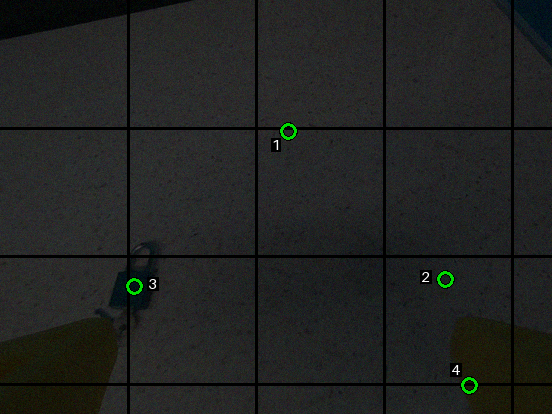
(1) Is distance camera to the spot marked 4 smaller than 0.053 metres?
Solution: No.
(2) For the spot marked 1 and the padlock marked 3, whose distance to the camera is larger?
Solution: The spot marked 1.
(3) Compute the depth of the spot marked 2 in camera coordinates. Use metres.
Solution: Approximately 0.206 metres.
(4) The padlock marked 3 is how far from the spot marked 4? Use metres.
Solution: Approximately 0.199 metres.
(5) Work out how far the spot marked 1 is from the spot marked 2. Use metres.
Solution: Approximately 0.166 metres.
